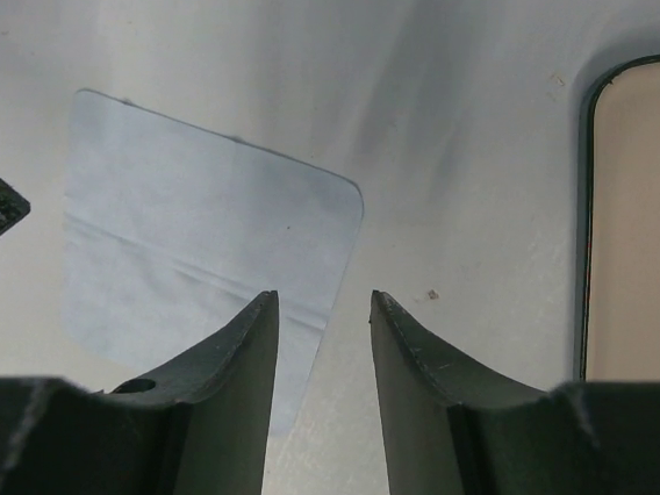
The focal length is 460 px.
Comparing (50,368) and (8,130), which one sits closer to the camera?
(8,130)

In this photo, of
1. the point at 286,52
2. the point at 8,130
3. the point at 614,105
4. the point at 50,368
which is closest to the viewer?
the point at 614,105

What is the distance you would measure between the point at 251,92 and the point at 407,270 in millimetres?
93

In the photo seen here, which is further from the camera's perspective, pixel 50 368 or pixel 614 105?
pixel 50 368

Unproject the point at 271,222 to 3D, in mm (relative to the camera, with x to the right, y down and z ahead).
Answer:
(-25, -10, 191)

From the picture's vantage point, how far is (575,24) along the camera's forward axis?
14.2cm

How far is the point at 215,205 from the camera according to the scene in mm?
196

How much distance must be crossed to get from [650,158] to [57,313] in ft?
0.909

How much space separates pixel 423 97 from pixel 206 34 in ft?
0.286

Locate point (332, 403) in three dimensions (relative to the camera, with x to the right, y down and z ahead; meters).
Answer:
(0.001, 0.073, 0.211)

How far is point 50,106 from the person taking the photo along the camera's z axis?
20.4 cm

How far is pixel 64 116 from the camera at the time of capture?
0.204 m

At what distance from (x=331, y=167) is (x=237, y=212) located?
46 mm

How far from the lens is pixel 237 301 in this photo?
0.208 m

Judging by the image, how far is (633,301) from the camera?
0.161 meters

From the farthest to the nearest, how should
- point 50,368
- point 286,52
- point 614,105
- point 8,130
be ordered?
point 50,368 > point 8,130 > point 286,52 > point 614,105

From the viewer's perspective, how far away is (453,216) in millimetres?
170

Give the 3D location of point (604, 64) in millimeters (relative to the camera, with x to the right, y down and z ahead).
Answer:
(87, -58, 143)

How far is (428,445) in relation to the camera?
0.067m

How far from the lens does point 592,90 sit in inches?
5.71

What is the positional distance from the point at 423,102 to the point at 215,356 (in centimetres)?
11.6

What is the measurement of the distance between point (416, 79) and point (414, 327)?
3.66 inches

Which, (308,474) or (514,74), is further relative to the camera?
(308,474)
